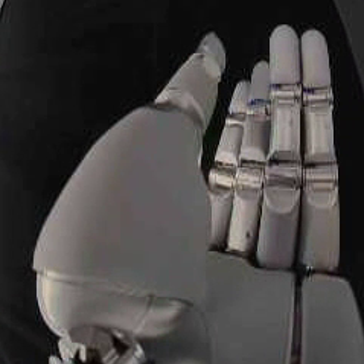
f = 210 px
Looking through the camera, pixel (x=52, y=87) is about 763 mm away.
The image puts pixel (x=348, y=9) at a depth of 177 mm.
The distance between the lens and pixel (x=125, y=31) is 698 mm.
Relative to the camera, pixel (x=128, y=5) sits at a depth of 704 mm.
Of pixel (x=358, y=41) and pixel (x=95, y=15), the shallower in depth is pixel (x=358, y=41).
